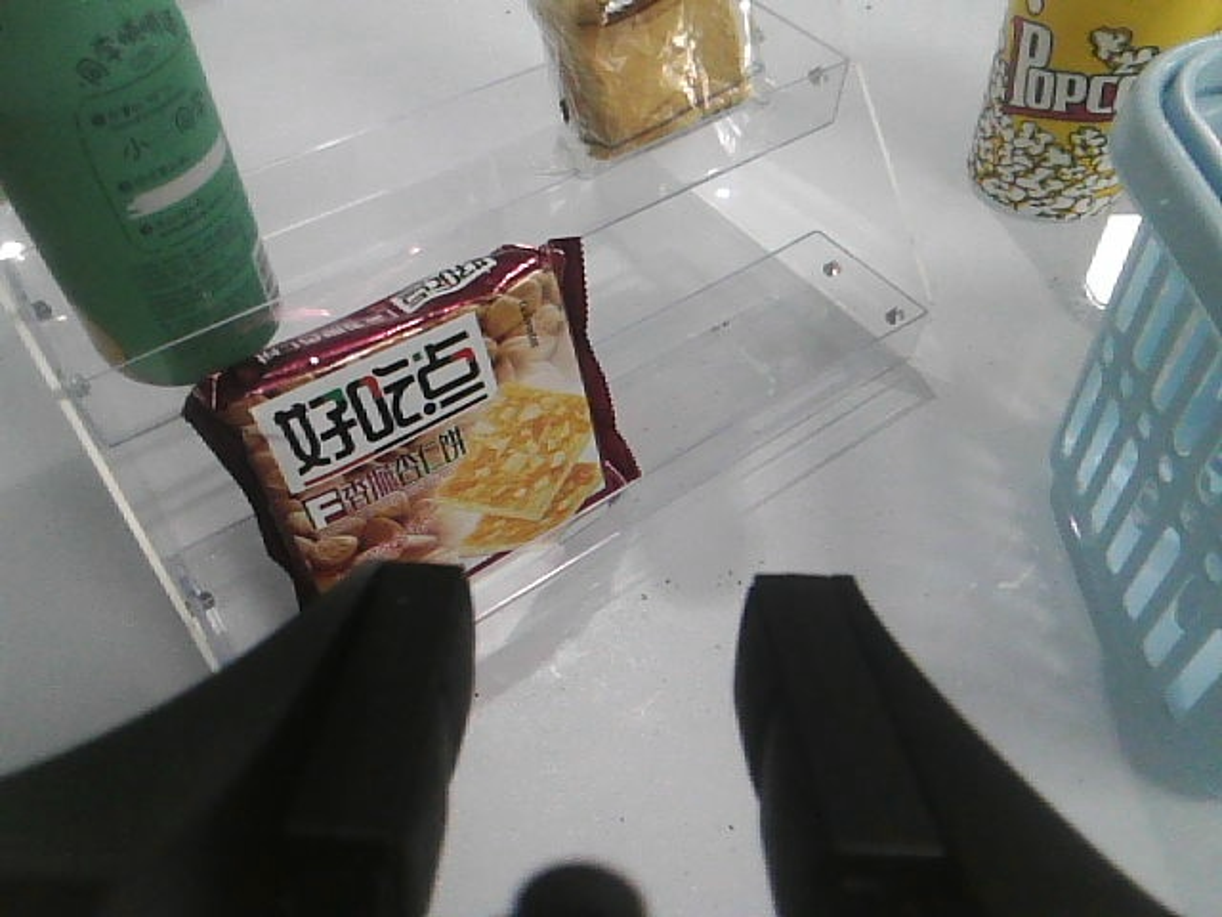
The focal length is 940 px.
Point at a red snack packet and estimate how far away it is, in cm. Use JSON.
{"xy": [434, 428], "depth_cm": 32.7}
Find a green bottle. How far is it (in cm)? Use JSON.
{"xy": [121, 180], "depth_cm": 26.7}
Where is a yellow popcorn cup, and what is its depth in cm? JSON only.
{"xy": [1072, 56], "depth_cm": 46.8}
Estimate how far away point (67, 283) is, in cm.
29.6
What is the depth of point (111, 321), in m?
0.302
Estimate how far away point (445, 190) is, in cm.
55.7
